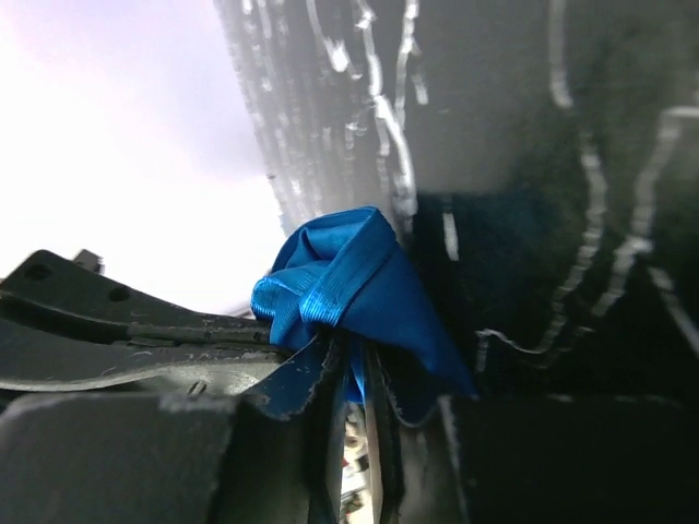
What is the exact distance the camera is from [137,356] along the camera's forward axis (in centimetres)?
13.3

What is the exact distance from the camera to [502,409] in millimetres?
34

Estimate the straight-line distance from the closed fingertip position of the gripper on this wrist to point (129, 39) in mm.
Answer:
491

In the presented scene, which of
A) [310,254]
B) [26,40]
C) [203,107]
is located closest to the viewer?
[310,254]

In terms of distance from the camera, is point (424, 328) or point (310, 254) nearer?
point (424, 328)

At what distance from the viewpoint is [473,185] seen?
2.70 inches

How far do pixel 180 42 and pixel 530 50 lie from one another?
550 millimetres

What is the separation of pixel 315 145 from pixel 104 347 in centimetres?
11.6

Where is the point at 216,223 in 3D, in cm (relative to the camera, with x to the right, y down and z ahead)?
(-22.3, -7.1, 69.6)

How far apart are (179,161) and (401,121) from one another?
58.0 cm

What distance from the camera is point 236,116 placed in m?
0.58

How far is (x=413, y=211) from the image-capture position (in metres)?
0.10

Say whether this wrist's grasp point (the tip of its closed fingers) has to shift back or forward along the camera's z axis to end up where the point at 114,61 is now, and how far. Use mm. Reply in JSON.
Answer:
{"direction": "forward", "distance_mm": 333}

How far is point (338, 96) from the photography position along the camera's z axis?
126 mm

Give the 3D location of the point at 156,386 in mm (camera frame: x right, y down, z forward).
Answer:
(-60, 36, 128)

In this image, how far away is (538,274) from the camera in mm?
60

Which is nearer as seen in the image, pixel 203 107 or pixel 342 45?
pixel 342 45

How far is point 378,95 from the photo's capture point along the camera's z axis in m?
0.09

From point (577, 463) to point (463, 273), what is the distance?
0.06 meters

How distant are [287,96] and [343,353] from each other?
15.5cm

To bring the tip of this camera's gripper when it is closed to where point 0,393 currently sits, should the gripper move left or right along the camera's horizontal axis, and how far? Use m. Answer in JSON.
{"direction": "left", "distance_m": 0.111}

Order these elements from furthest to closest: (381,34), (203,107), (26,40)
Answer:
1. (203,107)
2. (26,40)
3. (381,34)

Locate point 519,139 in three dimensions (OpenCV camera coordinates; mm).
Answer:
(21, -16, 53)

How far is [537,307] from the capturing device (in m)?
0.06

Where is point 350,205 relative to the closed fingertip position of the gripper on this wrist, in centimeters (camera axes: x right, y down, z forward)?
(0.0, -4.3, 1.7)

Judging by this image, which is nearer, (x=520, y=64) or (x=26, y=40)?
(x=520, y=64)

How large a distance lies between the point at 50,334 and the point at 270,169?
434mm
